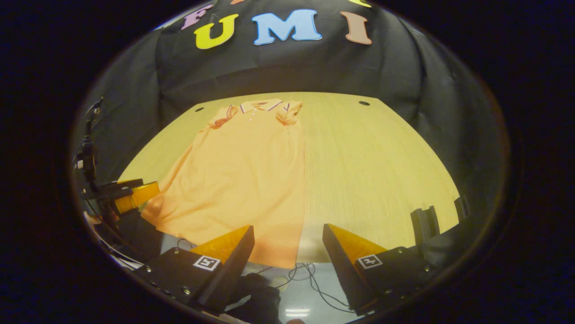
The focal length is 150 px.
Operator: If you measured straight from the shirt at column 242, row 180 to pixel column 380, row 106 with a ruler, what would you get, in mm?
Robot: 645mm
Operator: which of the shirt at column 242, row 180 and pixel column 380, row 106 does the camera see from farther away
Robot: pixel column 380, row 106
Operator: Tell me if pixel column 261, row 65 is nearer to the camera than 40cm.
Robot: no
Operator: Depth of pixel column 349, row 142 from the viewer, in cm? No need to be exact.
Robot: 31cm
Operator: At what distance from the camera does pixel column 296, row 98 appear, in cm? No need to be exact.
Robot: 57cm
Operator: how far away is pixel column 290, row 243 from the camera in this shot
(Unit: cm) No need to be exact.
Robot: 16cm
